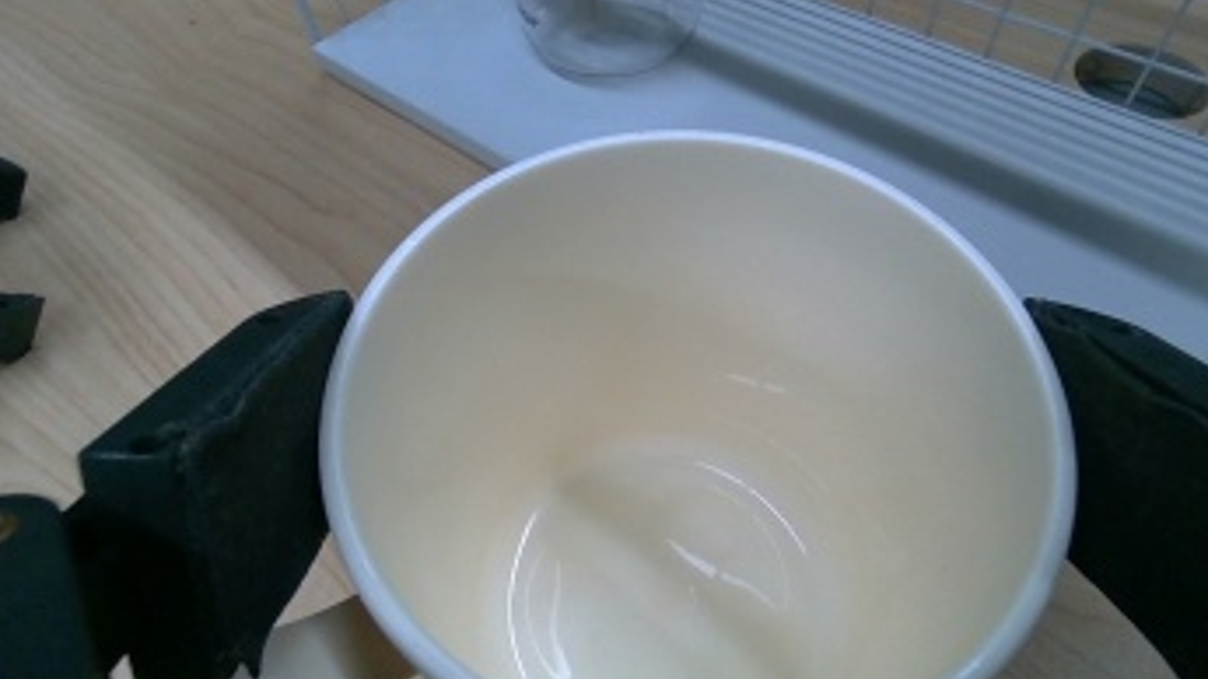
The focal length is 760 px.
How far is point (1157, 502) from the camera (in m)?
0.074
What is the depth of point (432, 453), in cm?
10.6
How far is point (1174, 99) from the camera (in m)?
0.290
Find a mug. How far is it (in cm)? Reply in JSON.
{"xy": [698, 442], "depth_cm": 14.9}
